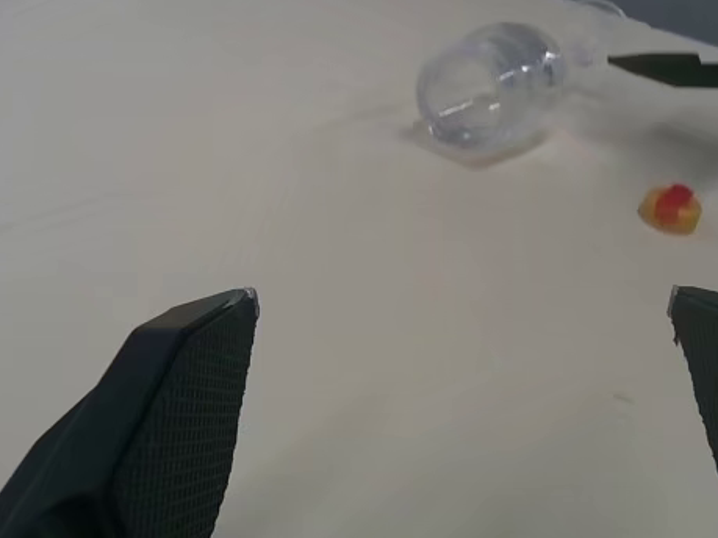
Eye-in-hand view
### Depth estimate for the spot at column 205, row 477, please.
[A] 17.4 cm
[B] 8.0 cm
B

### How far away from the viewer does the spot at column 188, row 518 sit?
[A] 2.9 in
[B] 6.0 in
A

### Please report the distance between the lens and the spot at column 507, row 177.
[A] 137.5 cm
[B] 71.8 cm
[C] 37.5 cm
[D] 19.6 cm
C

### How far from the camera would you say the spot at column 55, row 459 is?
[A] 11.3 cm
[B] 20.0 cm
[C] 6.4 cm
C

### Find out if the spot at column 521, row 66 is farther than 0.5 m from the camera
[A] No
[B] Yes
A

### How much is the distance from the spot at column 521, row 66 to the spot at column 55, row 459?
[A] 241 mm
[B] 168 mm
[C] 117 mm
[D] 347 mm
D

